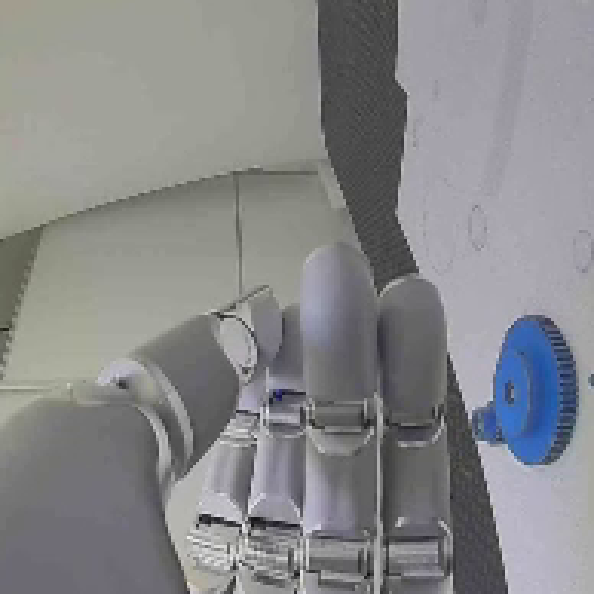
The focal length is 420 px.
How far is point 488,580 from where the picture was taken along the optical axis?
0.285m

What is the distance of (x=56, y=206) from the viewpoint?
1119mm

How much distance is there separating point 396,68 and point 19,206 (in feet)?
3.759

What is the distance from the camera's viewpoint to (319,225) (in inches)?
58.36

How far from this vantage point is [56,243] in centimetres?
152.5

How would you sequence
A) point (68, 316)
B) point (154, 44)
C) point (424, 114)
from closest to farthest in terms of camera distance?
point (424, 114), point (154, 44), point (68, 316)

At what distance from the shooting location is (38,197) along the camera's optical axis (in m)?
1.091

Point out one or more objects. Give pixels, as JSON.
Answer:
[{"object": "gear", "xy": [534, 384]}]

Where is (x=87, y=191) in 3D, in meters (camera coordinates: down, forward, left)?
(-0.274, 1.119, 0.577)

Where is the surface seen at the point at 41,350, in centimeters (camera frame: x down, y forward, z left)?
(10.8, 120.8, 83.5)

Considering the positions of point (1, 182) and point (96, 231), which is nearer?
point (1, 182)

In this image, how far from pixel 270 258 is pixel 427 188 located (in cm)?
104.2

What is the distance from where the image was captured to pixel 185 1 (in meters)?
0.930

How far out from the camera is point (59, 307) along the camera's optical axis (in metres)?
1.316

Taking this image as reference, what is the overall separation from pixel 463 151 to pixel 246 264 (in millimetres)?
1122

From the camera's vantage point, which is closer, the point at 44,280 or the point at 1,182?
the point at 1,182

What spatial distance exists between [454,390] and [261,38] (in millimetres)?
875

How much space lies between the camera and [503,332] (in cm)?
26.3
